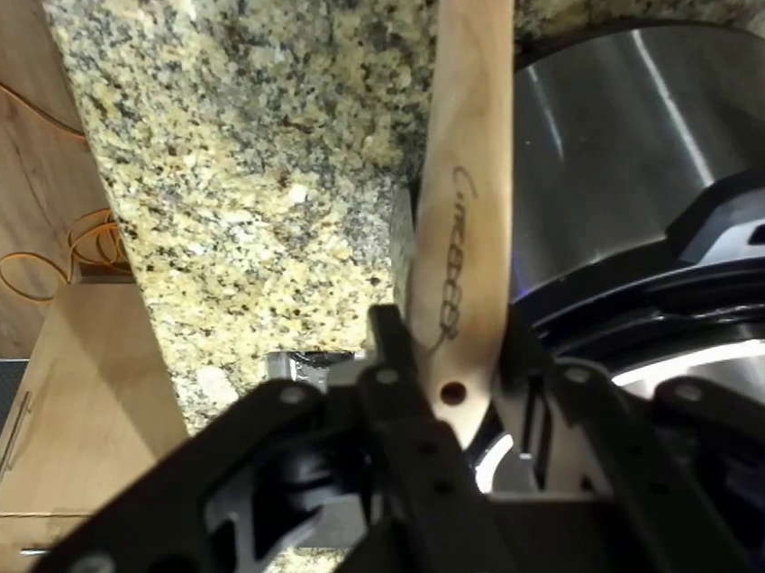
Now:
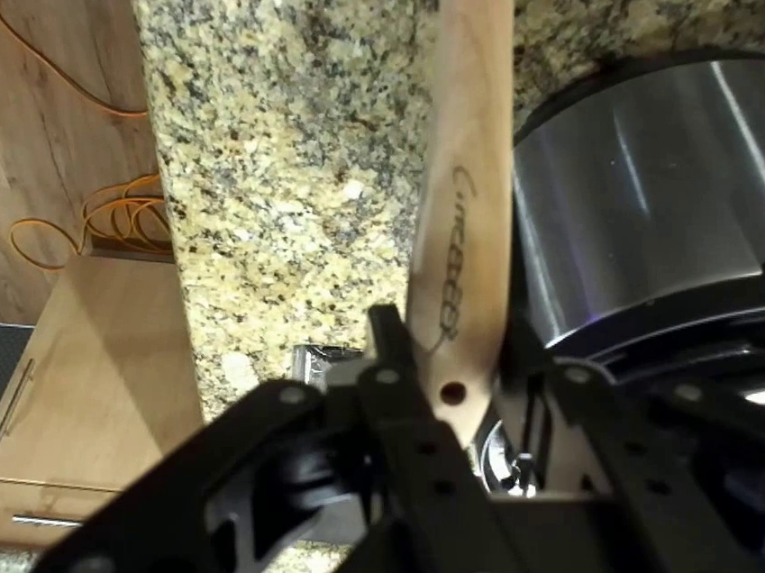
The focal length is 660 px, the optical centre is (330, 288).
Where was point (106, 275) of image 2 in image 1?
[96, 301]
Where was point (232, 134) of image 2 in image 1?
[170, 150]
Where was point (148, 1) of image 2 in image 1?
[65, 27]
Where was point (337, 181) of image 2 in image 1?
[280, 187]
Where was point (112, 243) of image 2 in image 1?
[100, 269]
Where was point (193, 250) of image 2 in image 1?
[150, 268]
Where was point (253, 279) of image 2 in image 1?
[214, 292]
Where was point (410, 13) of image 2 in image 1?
[324, 14]
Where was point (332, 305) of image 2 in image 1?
[296, 310]
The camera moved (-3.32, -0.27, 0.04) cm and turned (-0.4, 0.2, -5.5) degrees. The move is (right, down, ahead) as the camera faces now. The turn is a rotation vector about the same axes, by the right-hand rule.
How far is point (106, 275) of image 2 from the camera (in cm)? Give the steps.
Match in image 1: (96, 301)
Lens distortion: small
With the camera's turn undone = (96, 301) rotated by (0.4, -0.2, 5.5) degrees = (93, 274)
Disparity in x = 93 − 106 = -13 px
Pixels from centre = 93 − 330 = -237 px
Depth = (focal length × move right − pixels from centre × move ahead) ÷ disparity = (660 × (-3.32) − (-237) × 0.04) ÷ (-13) = (-2191.2 − (-9.48)) ÷ (-13) = -2181.72 ÷ (-13) = 167.8 cm
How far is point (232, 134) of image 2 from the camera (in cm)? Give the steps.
Match in image 1: (170, 150)
Lens distortion: small
With the camera's turn undone = (170, 150) rotated by (0.4, -0.2, 5.5) degrees = (182, 130)
Disparity in x = 182 − 232 = -50 px
Pixels from centre = 182 − 330 = -148 px
Depth = (focal length × move right − pixels from centre × move ahead) ÷ disparity = (660 × (-3.32) − (-148) × 0.04) ÷ (-50) = (-2191.2 − (-5.92)) ÷ (-50) = -2185.28 ÷ (-50) = 43.7 cm
